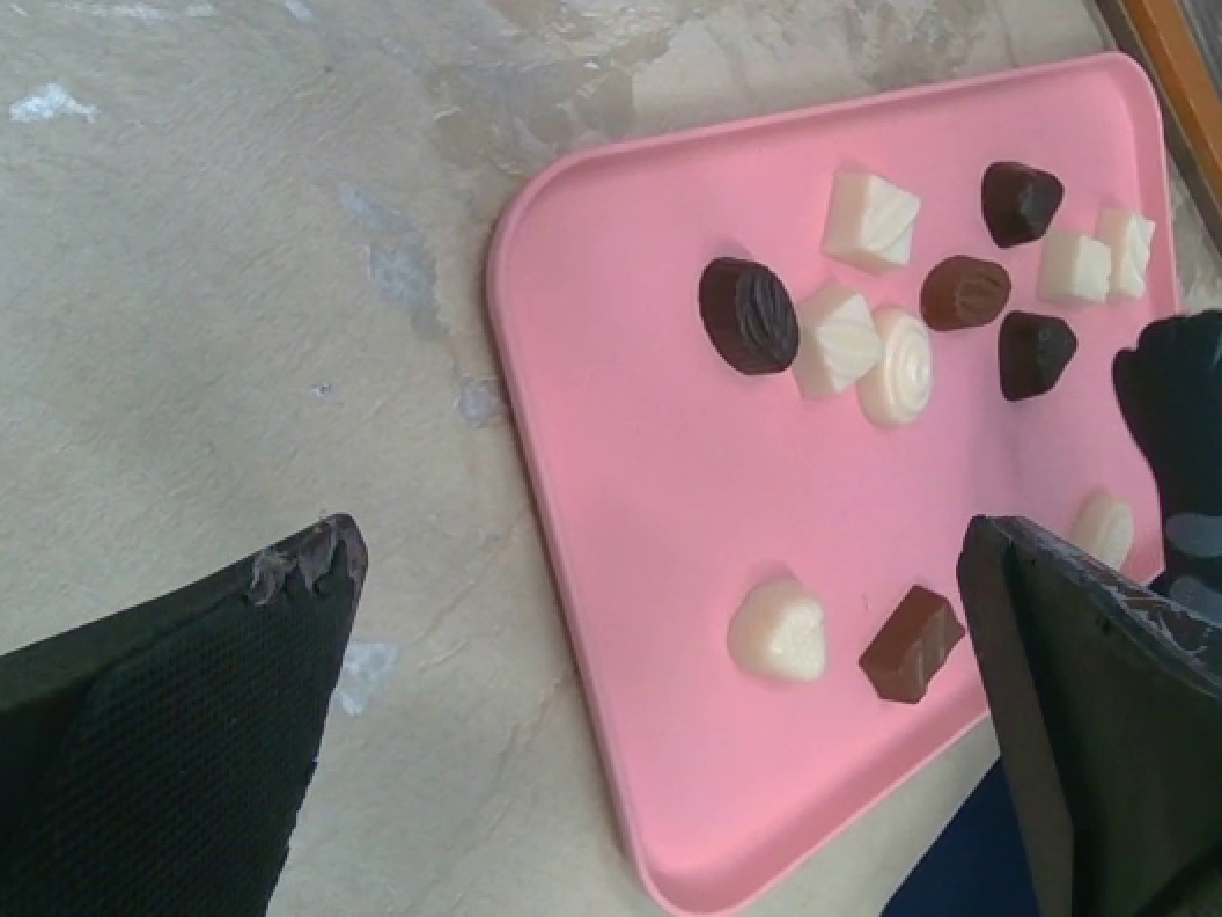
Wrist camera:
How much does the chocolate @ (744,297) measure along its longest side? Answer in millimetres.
35 millimetres.

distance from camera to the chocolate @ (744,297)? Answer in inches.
10.9 inches.

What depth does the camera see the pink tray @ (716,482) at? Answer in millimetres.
288 millimetres.

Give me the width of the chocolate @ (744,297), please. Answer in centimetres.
2.5 centimetres.

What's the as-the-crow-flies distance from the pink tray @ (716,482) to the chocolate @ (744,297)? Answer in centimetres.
5.4 centimetres.

